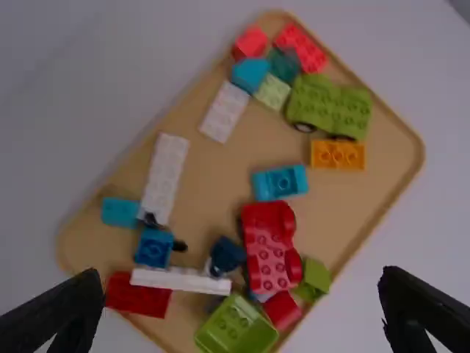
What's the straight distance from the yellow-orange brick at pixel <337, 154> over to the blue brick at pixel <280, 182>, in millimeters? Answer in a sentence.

The straight-line distance between the yellow-orange brick at pixel <337, 154> and the blue brick at pixel <280, 182> is 73 millimeters.

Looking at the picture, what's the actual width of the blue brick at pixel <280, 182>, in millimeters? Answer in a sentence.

The width across the blue brick at pixel <280, 182> works out to 35 millimeters.

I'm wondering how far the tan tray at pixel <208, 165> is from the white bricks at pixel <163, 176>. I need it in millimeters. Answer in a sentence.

distance from the white bricks at pixel <163, 176> to the tan tray at pixel <208, 165> is roughly 52 millimeters

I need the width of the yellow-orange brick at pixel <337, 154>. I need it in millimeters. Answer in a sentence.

Edge to edge, the yellow-orange brick at pixel <337, 154> spans 31 millimeters.

